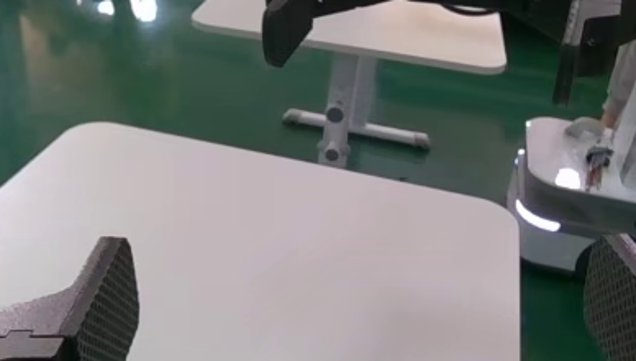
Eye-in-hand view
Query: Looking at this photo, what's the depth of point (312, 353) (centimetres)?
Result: Approximately 64.3 centimetres.
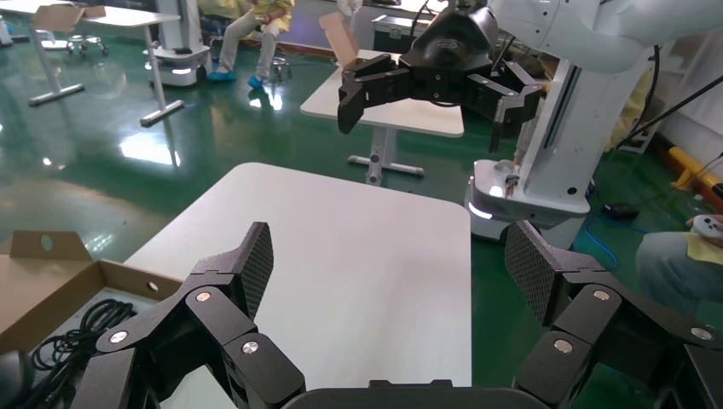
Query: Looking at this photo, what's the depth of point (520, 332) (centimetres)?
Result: Approximately 162.4 centimetres.
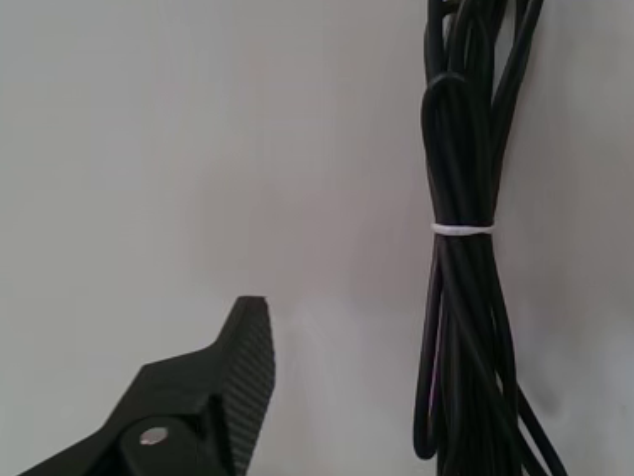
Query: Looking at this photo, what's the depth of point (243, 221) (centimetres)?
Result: Approximately 19.0 centimetres.
